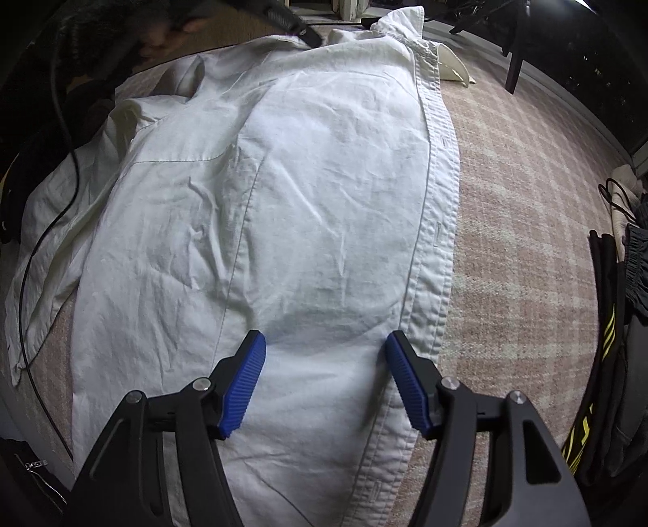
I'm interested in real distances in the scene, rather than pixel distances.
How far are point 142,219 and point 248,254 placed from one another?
8.7 centimetres

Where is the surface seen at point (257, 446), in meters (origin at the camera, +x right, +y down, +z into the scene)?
(-0.031, 0.082, 0.092)

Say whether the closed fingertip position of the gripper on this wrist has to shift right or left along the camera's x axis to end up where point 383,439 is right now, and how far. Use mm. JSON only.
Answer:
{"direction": "right", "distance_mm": 26}

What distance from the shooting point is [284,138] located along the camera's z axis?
0.140 meters

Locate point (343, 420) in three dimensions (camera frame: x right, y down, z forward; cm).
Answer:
(0.9, 6.7, 9.7)

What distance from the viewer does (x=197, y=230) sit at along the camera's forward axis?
4.99 inches

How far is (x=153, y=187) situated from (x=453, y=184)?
0.663 ft

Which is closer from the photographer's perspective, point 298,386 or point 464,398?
point 464,398

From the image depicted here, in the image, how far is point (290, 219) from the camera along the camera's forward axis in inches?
4.91

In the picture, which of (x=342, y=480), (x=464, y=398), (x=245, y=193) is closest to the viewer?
(x=464, y=398)

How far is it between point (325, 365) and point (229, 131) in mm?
169

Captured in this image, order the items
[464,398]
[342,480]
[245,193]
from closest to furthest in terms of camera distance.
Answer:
[464,398] → [342,480] → [245,193]

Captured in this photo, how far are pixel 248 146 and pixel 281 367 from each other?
0.127 m

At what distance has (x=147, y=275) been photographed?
0.385ft

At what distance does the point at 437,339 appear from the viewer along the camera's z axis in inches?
4.27

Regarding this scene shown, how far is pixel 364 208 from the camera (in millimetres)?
129

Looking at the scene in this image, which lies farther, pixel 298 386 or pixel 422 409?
pixel 298 386

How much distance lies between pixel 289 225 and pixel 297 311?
4.3 centimetres

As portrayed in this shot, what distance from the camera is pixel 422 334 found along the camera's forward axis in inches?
4.32

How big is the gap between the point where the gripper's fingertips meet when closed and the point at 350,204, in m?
0.073

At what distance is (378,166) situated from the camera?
0.451 ft

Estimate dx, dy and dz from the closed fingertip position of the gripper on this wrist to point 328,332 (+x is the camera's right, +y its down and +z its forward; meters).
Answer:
(0.001, -0.008, -0.018)

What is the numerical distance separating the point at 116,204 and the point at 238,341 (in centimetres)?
14.3

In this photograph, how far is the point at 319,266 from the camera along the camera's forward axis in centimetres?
11.9

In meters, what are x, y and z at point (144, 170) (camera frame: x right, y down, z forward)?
(-0.139, -0.078, 0.144)

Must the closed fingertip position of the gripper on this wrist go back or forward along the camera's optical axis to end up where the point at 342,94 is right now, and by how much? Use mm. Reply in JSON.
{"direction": "forward", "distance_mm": 31}
